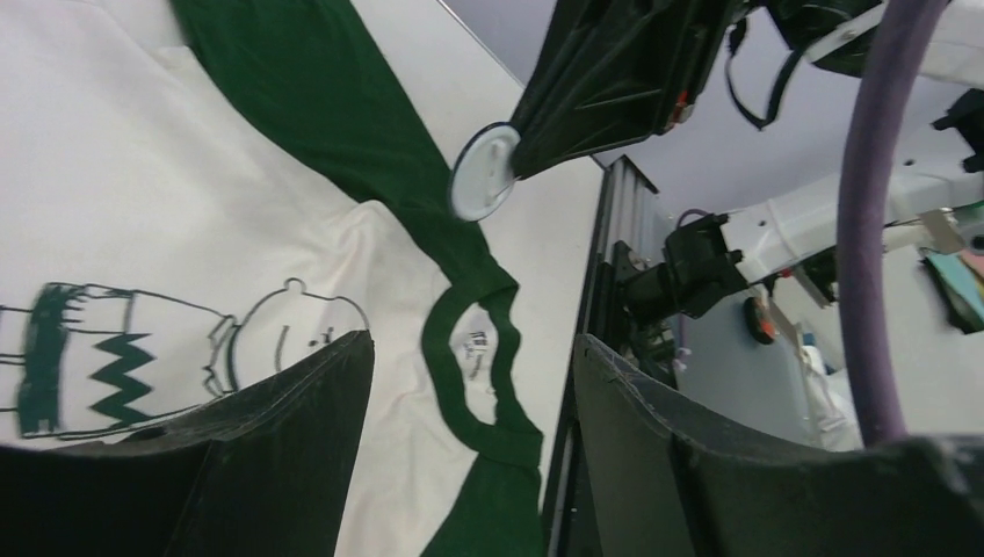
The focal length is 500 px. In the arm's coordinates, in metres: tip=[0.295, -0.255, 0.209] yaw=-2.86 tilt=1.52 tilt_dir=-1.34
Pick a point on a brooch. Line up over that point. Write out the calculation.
Brooch: at (485, 172)
Going straight down, the gripper lands at: (249, 473)
Error right in the image ≈ 0.009 m
Error up in the image ≈ 0.084 m
Image right, in the arm's axes = (cos(yaw), sin(yaw)) = (cos(-2.86), sin(-2.86)) = (-0.961, -0.278)
Image up, in the arm's axes = (-sin(yaw), cos(yaw)) = (0.278, -0.961)
Move = error right * image right + error up * image up = 0.009 * (-0.961, -0.278) + 0.084 * (0.278, -0.961) = (0.015, -0.083) m
New position = tip + move = (0.295, -0.255) + (0.015, -0.083) = (0.310, -0.338) m
Length of the move = sqrt(0.015^2 + (-0.083)^2) = 0.084 m
Lined up before moving (within 0.02 m)? 0.084 >= 0.02, so no
